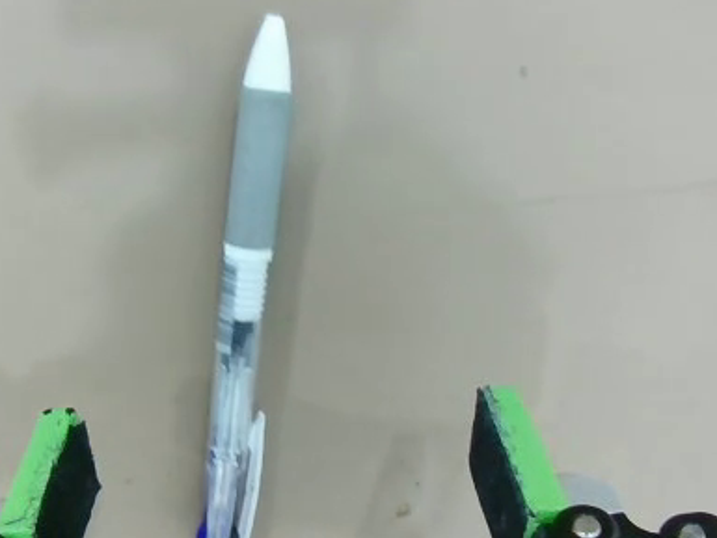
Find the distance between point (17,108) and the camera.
about 136 millimetres

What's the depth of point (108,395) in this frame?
about 159 millimetres

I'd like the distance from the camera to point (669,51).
about 168 millimetres

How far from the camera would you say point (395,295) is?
about 168 millimetres

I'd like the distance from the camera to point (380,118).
about 155 millimetres

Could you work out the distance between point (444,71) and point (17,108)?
about 100 millimetres

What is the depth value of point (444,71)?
about 156 millimetres

